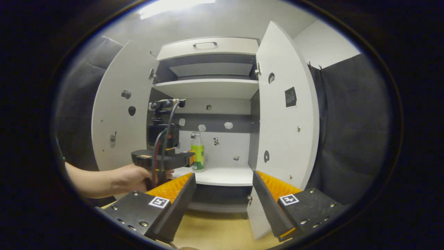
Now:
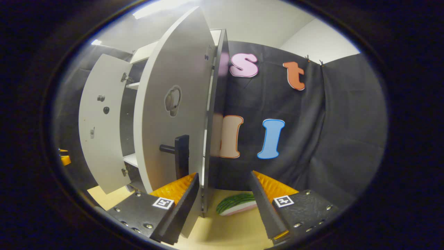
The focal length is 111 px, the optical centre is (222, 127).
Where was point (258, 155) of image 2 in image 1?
hidden
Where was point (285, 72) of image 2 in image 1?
hidden
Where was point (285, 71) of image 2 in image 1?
hidden
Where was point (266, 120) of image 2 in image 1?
hidden
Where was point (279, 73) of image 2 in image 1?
hidden
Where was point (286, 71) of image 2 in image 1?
hidden
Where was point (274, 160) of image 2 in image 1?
hidden
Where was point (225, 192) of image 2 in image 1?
hidden
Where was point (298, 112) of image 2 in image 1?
hidden
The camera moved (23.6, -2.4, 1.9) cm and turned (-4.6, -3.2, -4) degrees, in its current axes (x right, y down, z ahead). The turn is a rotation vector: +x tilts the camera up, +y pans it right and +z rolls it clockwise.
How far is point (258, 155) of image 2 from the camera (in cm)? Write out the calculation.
Same point in image 1: hidden, so can't triangulate
Estimated depth ≈ 71.8 cm
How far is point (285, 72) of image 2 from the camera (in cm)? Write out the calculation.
Same point in image 1: hidden, so can't triangulate
Estimated depth ≈ 62.0 cm
